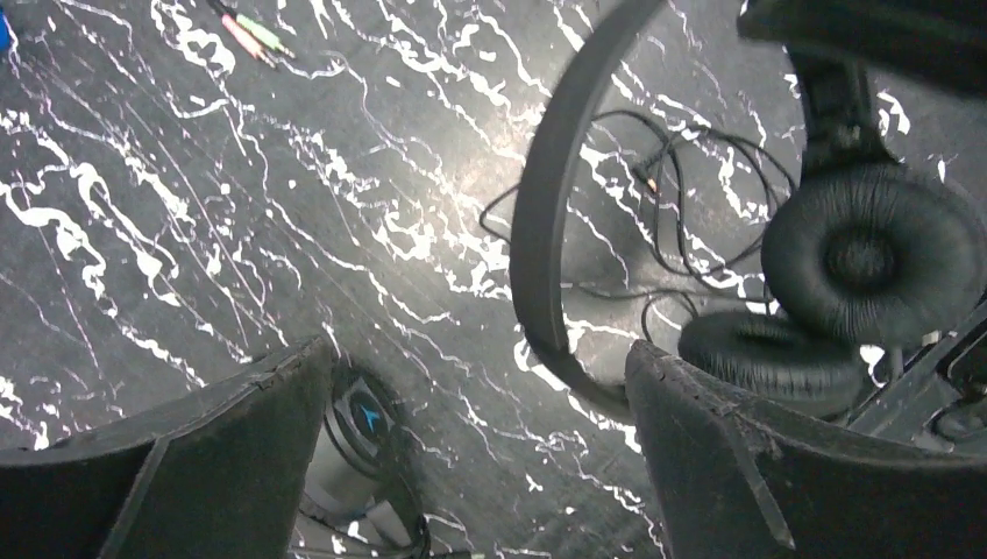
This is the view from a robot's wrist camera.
Prompt: If the image were mistakenly rotated 180 degrees, which side of centre would the headphones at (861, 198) land on, left or right?
Response: left

Prompt: The headphones would fall on which page of a book spread, left or right, if the image is printed mirrored?
Response: left

Prompt: Suppose the ear cup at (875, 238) gets nudged to the left in the picture; would it end up more centred?
Response: yes

Prompt: Suppose the photo fades out column by column, beginning on the right. Is the ear cup gone before the middle of the picture?
Response: yes

